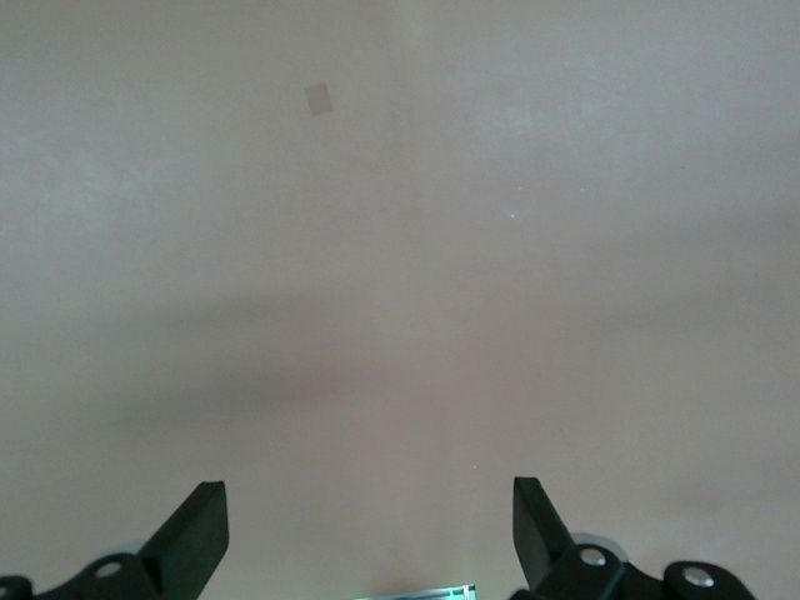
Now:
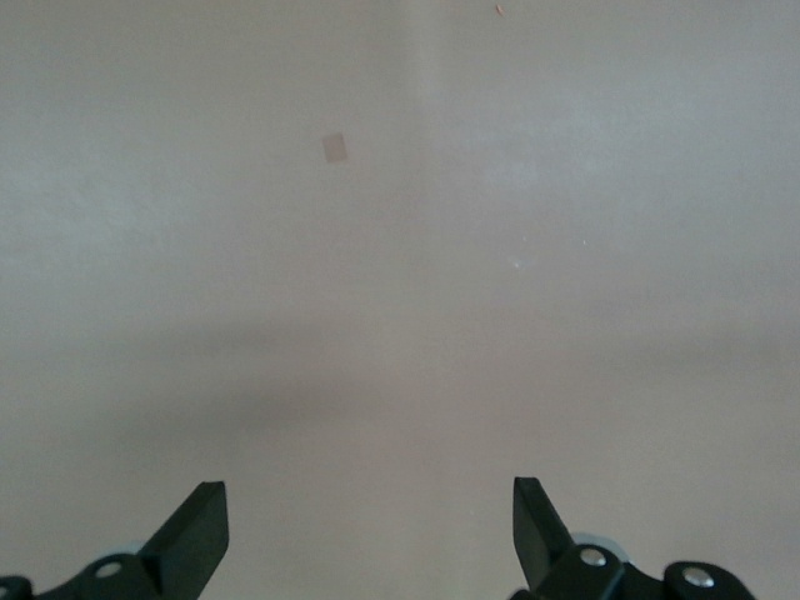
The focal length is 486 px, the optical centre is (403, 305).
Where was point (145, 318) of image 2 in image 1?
[134, 285]
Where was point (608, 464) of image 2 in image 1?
[609, 415]
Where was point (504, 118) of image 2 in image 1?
[495, 59]
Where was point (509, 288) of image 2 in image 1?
[505, 240]
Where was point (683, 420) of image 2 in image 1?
[685, 369]
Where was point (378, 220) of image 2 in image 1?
[367, 174]
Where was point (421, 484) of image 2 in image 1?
[423, 442]
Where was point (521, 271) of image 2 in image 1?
[518, 223]
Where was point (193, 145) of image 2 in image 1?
[170, 102]
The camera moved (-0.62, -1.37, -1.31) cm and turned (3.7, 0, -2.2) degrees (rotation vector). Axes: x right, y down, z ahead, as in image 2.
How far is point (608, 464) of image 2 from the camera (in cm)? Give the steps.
In image 1: (609, 415)
Lens distortion: small
Corrected for the turn = (609, 415) rotated by (-3.7, 0, 2.2) degrees = (608, 457)
Parallax in y = 457 − 464 = -7 px, too small to triangulate
Estimated depth ≈ 60.8 cm
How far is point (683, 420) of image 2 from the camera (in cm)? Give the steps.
In image 1: (685, 369)
Lens distortion: small
Corrected for the turn = (685, 369) rotated by (-3.7, 0, 2.2) degrees = (685, 412)
Parallax in y = 412 − 420 = -8 px, too small to triangulate
Estimated depth ≈ 60.0 cm
